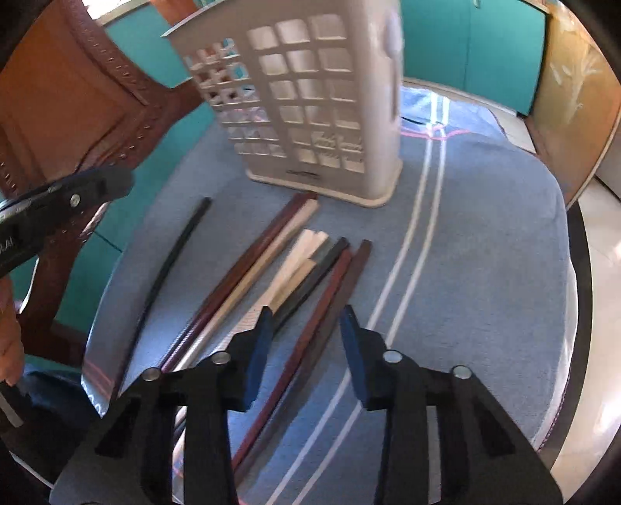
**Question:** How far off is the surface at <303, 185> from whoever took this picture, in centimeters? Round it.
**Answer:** 19

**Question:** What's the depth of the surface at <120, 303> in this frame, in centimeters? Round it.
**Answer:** 17

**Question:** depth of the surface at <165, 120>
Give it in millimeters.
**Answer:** 187

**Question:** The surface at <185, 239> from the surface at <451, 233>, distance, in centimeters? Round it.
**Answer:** 21

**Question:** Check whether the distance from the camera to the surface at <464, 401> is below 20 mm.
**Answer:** No.

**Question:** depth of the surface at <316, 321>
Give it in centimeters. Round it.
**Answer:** 13

